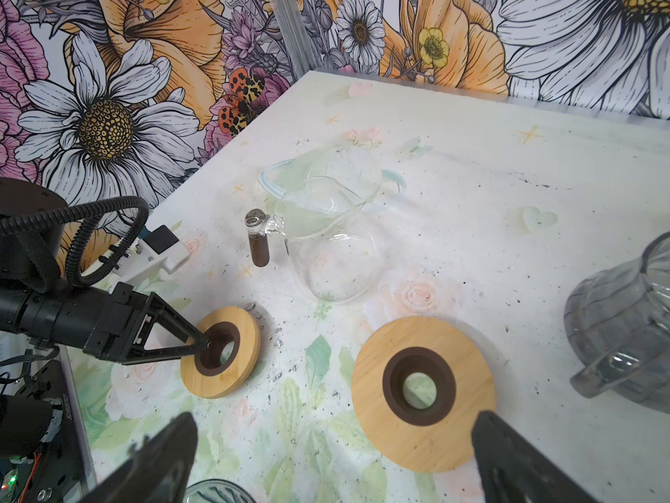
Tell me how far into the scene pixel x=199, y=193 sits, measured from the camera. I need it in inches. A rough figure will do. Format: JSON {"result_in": 22}
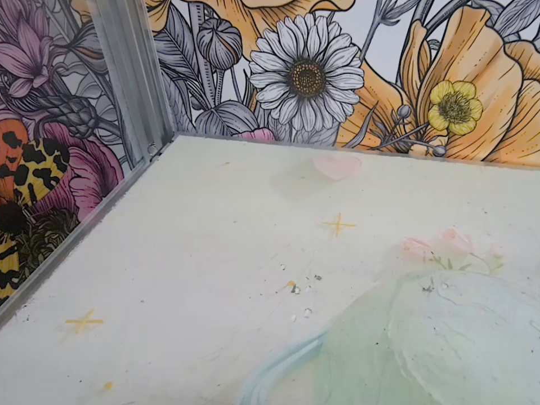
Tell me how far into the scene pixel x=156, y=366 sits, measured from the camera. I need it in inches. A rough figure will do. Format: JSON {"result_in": 9}
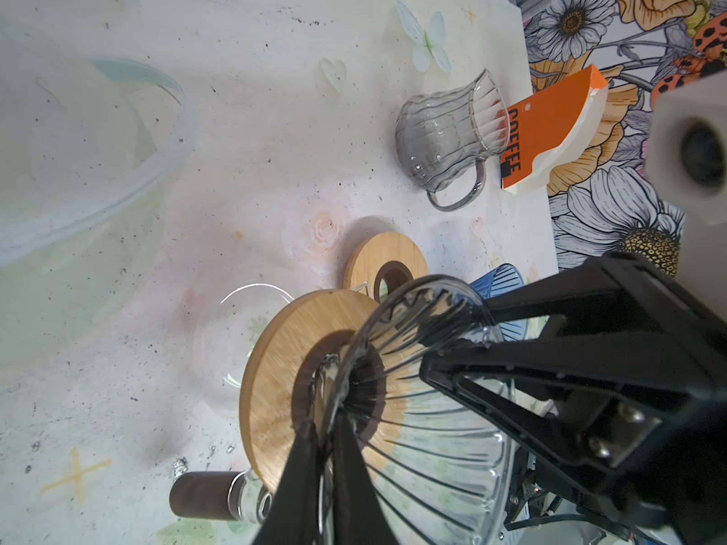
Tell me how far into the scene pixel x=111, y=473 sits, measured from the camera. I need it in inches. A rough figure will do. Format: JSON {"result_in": 7}
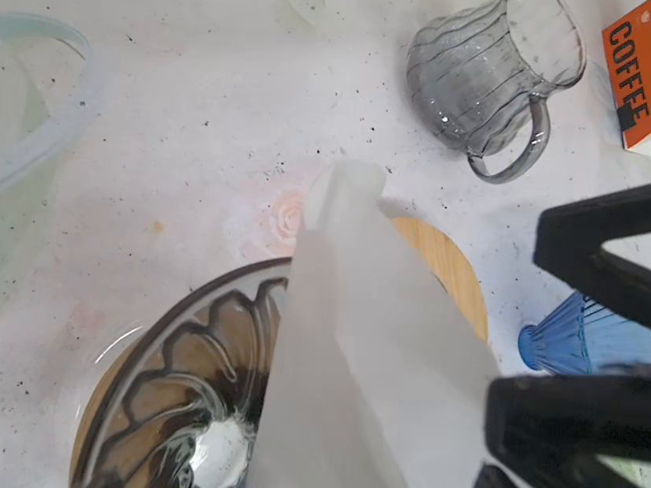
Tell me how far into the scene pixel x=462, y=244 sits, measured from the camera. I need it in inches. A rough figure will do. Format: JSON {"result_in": 16}
